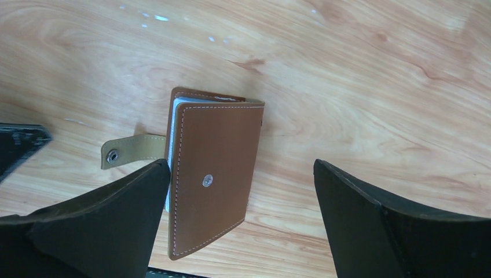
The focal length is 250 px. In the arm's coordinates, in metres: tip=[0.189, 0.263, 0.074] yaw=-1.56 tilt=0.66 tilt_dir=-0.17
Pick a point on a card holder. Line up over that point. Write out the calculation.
Card holder: pixel (215, 120)
Spot straight below the gripper: (230, 158)
Offset right in the image ~ -0.010 m
Offset up in the image ~ 0.028 m
Image right, in the arm's axes = (cos(yaw), sin(yaw)) = (cos(-1.56), sin(-1.56)) = (0.011, -1.000)
Image up, in the arm's axes = (-sin(yaw), cos(yaw)) = (1.000, 0.011)
Move = offset right * image right + offset up * image up = -0.010 * (0.011, -1.000) + 0.028 * (1.000, 0.011) = (0.028, 0.010) m
Target = tip + move = (0.189, 0.263) + (0.028, 0.010) = (0.217, 0.273) m
Length of the move = sqrt(0.028**2 + 0.010**2) = 0.030 m
Lined up before moving (within 0.02 m)? 0.030 >= 0.02, so no
